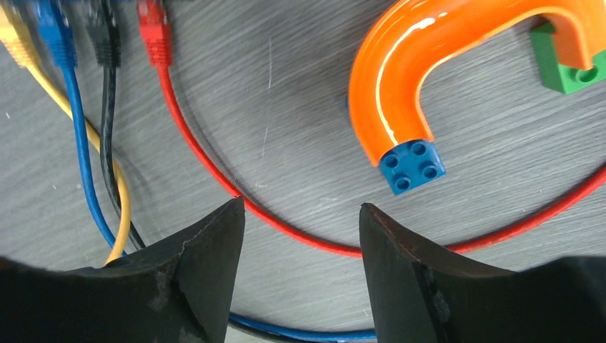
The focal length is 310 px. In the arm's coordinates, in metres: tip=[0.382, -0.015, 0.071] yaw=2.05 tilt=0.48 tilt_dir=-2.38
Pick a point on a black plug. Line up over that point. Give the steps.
Black plug: pixel (101, 24)
Where the gripper would land: (313, 161)
Error right in the image ≈ -0.112 m
Error up in the image ≈ 0.081 m
Image right, in the arm's axes = (cos(yaw), sin(yaw)) = (cos(2.05), sin(2.05)) = (-0.461, 0.887)
Image up, in the arm's axes = (-sin(yaw), cos(yaw)) = (-0.887, -0.461)
Move = error right · image right + error up · image up = -0.112 · (-0.461, 0.887) + 0.081 · (-0.887, -0.461) = (-0.020, -0.137) m
New position = tip + move = (0.382, -0.015) + (-0.020, -0.137) = (0.362, -0.152) m
Distance to move = √((-0.020)² + (-0.137)²) = 0.138 m
Already lined up (within 0.02 m)? 0.138 ≥ 0.02, so no
